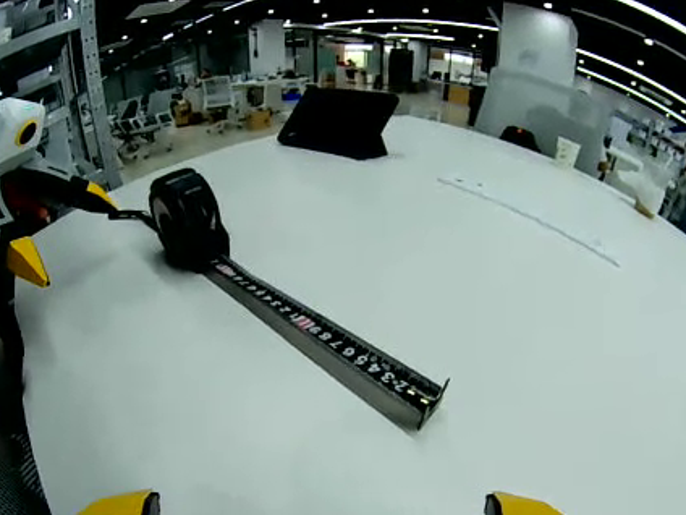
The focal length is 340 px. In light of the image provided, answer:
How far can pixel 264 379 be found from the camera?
19.4cm

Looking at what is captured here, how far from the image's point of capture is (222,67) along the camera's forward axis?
5040 millimetres

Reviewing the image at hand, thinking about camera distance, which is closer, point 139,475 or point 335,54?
point 139,475

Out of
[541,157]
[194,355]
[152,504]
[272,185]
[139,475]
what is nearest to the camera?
[152,504]

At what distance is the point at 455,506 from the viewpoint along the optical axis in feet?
0.43

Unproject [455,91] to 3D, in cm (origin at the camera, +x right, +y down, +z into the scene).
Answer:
(178.0, -272.1, 484.3)

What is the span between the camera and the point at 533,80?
36.57 inches

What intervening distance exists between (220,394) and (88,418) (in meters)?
0.09

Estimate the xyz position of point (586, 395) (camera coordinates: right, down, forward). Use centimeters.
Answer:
(18.1, 8.9, 18.9)

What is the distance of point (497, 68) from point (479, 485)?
1271mm

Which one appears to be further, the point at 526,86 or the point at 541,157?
the point at 526,86

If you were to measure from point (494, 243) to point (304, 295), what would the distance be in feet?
0.73

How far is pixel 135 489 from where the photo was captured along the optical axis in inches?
4.85

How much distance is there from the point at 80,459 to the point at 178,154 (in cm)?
357.9

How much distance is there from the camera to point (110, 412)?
0.528 ft

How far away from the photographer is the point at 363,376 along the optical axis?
0.19 meters

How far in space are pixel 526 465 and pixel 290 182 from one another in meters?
0.43

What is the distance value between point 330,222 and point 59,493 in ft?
1.11

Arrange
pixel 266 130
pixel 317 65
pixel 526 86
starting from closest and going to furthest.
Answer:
1. pixel 526 86
2. pixel 266 130
3. pixel 317 65

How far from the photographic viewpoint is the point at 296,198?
0.42 m

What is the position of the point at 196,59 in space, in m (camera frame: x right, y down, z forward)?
(-2.320, -3.490, 4.732)

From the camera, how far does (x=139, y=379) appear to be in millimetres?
184

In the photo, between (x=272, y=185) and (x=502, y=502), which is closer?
(x=502, y=502)
